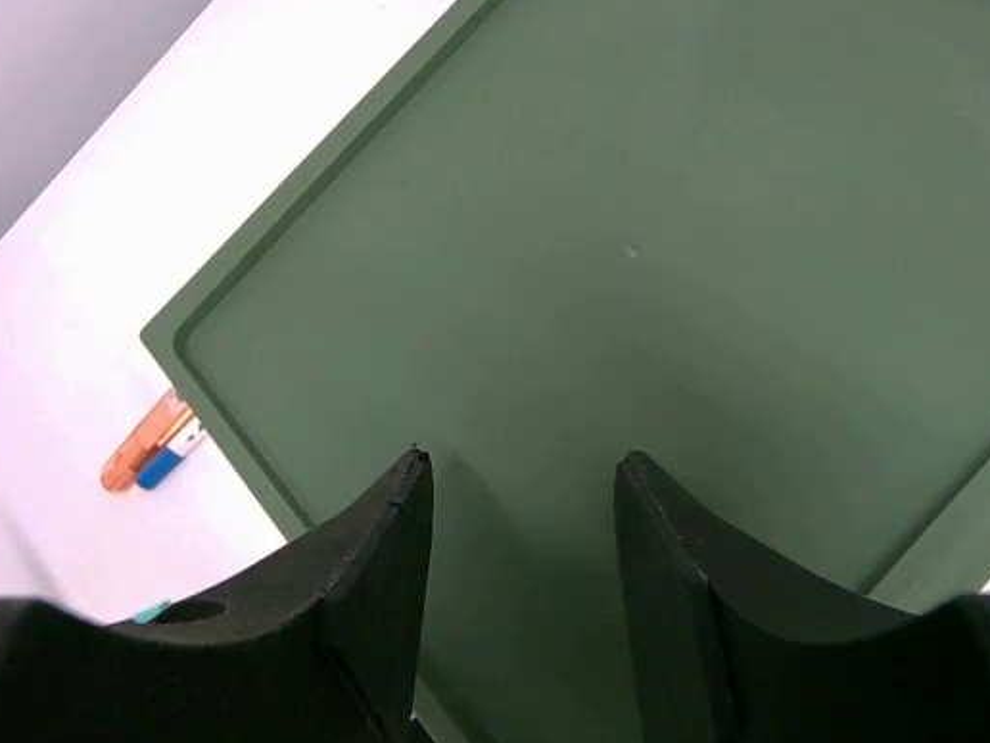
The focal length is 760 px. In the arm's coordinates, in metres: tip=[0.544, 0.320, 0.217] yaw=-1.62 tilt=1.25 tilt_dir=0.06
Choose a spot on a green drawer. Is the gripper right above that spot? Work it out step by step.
Green drawer: at (747, 191)
Spot straight below the gripper: (539, 479)
Gap right in the picture ≈ 0.049 m
Gap up in the picture ≈ 0.059 m
Picture right, in the arm's axes = (cos(yaw), sin(yaw)) = (cos(-1.62), sin(-1.62)) = (-0.049, -0.999)
Picture up, in the arm's axes = (-sin(yaw), cos(yaw)) = (0.999, -0.049)
Move = gap right * picture right + gap up * picture up = 0.049 * (-0.049, -0.999) + 0.059 * (0.999, -0.049) = (0.057, -0.052) m
Goal = tip + move = (0.544, 0.320) + (0.057, -0.052) = (0.601, 0.268) m
Length of the move = sqrt(0.057^2 + (-0.052)^2) = 0.077 m
Lined up (within 0.02 m)? 0.077 >= 0.02, so no
